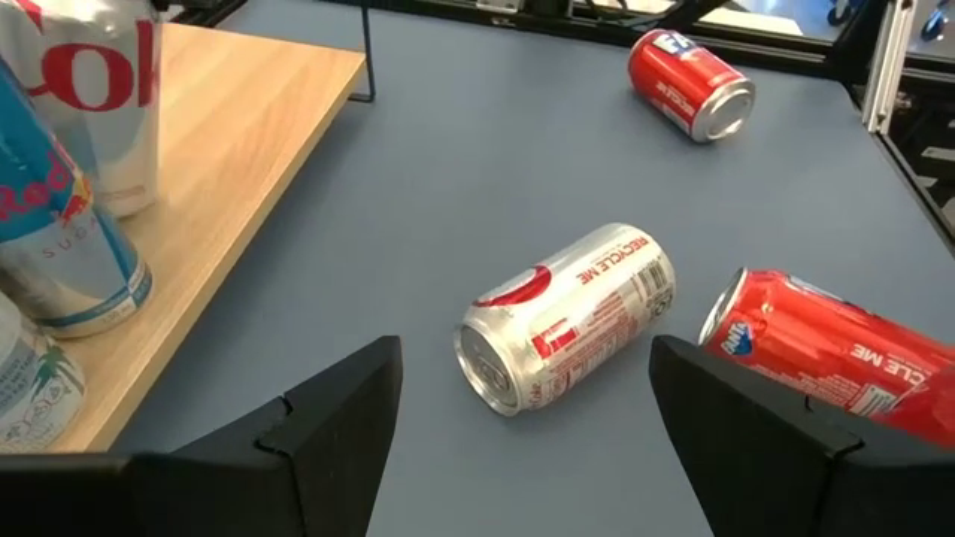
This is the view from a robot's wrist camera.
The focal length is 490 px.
Where's the silver canned beverage at x=548, y=325 relative to the claw, left or right?
A. right
B. left
Answer:
A. right
Give the two-axis move, ignoring depth, that centers the gripper on the silver-and-red can at x=702, y=91.
A. right: 18.1cm, then up: 6.2cm
B. left: 18.1cm, then down: 6.2cm
C. left: 18.1cm, then up: 6.2cm
D. right: 18.1cm, then down: 6.2cm
Answer:
A. right: 18.1cm, then up: 6.2cm
State whether the silver-red can at x=78, y=45 appears left or right of the gripper.
A. right
B. left
Answer:
B. left
Looking down the gripper's axis, how far ahead of the tips is the silver canned beverage at x=548, y=325?
A. 11.0cm
B. 24.0cm
C. 52.4cm
Answer:
A. 11.0cm
How far ahead of the fingertips, along the gripper's axis, is the silver-red can at x=78, y=45?
A. 16.7cm
B. 7.8cm
C. 24.3cm
D. 11.4cm
Answer:
D. 11.4cm
